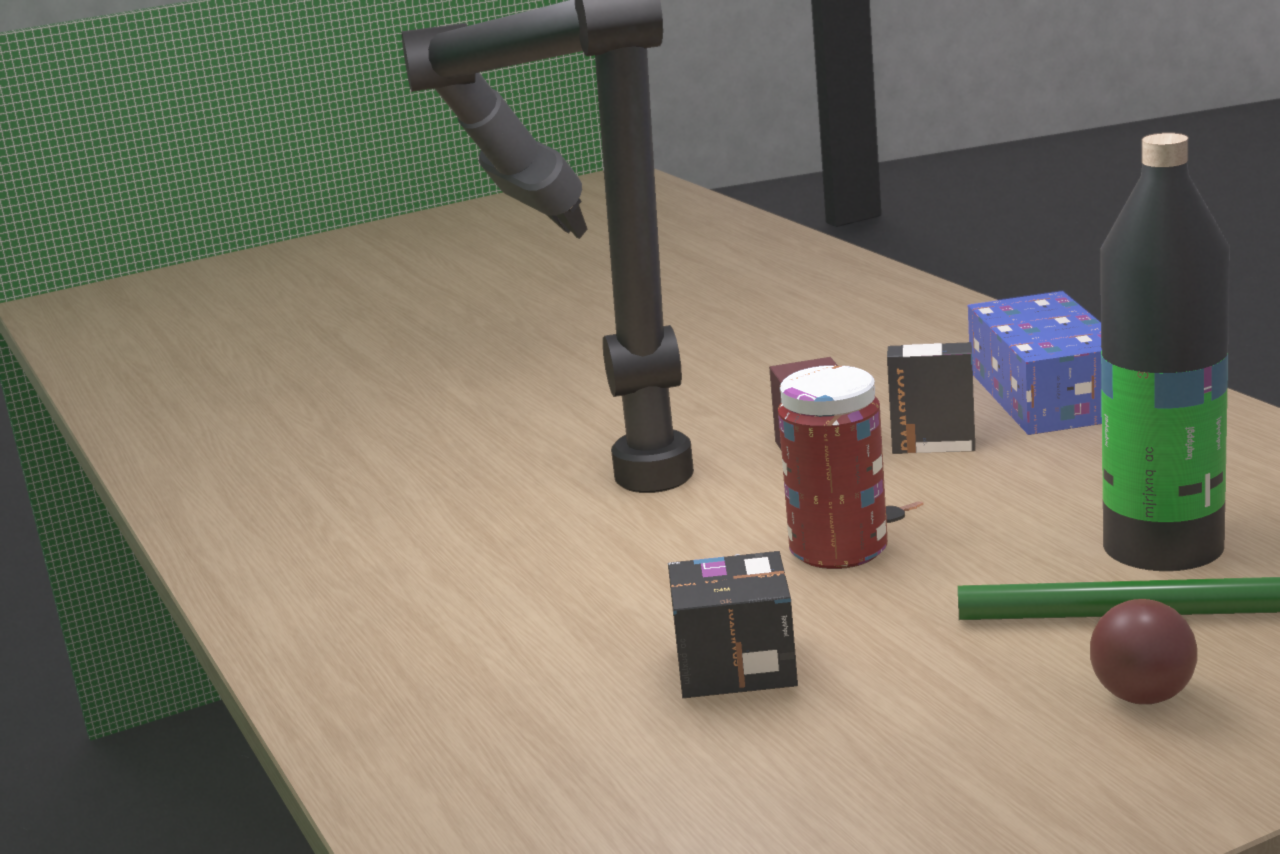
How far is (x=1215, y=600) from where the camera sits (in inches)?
49.75

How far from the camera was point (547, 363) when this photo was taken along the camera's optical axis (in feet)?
6.238

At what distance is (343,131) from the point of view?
8.050 feet

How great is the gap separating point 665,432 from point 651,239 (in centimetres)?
17.9

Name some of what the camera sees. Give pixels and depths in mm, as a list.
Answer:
- ball (1143,651): 1145 mm
- jar (833,467): 1364 mm

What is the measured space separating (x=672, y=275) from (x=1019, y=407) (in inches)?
24.58

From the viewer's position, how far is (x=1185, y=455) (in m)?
1.309

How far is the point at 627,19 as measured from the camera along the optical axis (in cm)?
136.2

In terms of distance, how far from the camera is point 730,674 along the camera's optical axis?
124.0cm

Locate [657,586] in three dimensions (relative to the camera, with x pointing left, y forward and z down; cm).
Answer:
(-1.3, 140.6, 12.2)

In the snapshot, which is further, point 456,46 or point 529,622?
point 456,46

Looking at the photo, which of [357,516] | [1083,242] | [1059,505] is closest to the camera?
[1059,505]

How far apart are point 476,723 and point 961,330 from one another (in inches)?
32.13

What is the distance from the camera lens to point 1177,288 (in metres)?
1.263

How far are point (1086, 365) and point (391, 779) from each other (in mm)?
729

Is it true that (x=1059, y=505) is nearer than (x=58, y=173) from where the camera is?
Yes

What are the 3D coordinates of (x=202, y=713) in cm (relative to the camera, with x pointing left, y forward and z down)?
(61.4, 258.6, 40.2)

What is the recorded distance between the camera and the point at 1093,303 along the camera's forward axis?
3796 millimetres
